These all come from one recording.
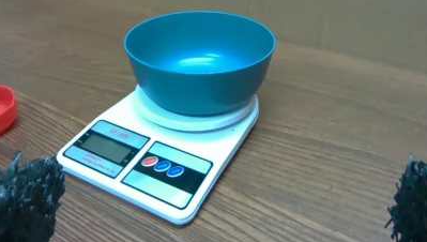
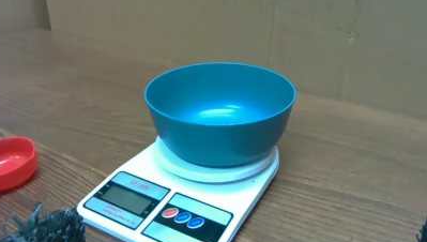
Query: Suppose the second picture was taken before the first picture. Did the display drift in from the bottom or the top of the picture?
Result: the bottom
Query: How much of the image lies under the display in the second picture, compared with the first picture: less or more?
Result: less
